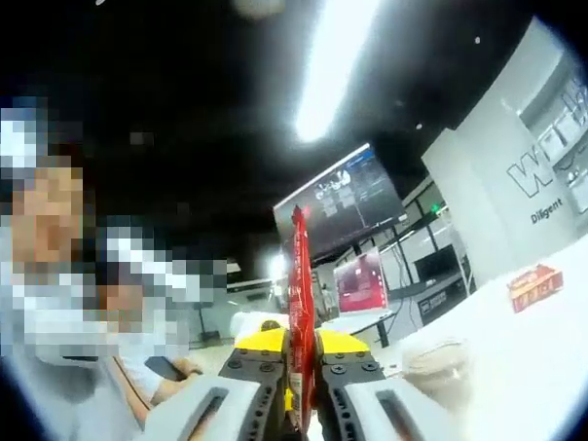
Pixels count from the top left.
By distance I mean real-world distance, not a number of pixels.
The estimated distance from point 451,130 to point 233,203 is 11.3ft.
From the look of it, point 432,346 is 1.3ft from the camera.
Going straight from point 432,346 to point 471,304 covers 1.3ft.
As the crow flies, point 290,347 to point 397,329 is 7.6ft.
The photo places point 397,329 at a depth of 5.9ft.
The z-distance from the camera to point 233,203 is 10.2ft.
Point 229,127 lies at roughly 6.3ft from the camera.
For point 290,347 versus point 471,304, the deeper object is point 471,304.
